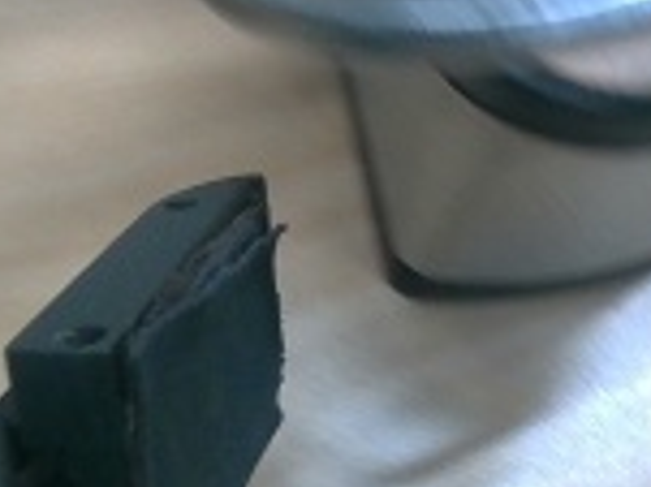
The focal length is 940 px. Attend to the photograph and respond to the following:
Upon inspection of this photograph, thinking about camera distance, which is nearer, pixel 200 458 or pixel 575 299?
pixel 200 458

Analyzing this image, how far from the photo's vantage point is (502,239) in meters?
0.135

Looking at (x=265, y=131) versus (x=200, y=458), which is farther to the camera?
(x=265, y=131)

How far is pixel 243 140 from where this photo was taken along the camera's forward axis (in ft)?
0.523

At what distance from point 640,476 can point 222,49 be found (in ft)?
0.329

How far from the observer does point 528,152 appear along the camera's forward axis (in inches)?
4.78

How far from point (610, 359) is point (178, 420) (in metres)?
0.081

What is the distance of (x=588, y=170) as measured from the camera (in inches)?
4.94

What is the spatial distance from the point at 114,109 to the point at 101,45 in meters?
0.014

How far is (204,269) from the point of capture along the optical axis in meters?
0.089

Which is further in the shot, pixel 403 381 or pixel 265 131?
pixel 265 131

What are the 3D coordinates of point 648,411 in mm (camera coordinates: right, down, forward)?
(49, 26, 136)

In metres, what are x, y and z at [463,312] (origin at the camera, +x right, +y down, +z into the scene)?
(0.022, 0.011, 0.144)

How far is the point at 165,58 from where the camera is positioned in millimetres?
168

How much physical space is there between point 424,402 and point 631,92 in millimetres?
56

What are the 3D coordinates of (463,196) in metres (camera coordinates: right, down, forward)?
(0.019, -0.007, 0.129)

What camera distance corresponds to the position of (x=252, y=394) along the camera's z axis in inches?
3.83

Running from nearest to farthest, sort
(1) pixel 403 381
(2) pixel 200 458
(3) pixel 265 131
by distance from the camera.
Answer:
(2) pixel 200 458 → (1) pixel 403 381 → (3) pixel 265 131

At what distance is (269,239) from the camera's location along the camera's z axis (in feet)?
0.338

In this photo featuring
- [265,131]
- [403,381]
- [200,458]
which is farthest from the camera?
[265,131]

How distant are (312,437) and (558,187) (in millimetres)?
49

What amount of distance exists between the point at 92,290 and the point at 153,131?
80mm

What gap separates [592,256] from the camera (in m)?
0.141
